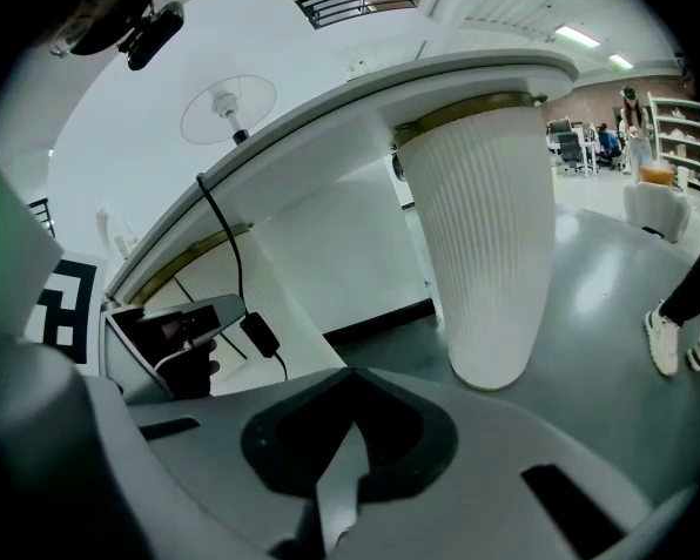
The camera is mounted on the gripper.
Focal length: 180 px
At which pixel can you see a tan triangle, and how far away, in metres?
not in this picture
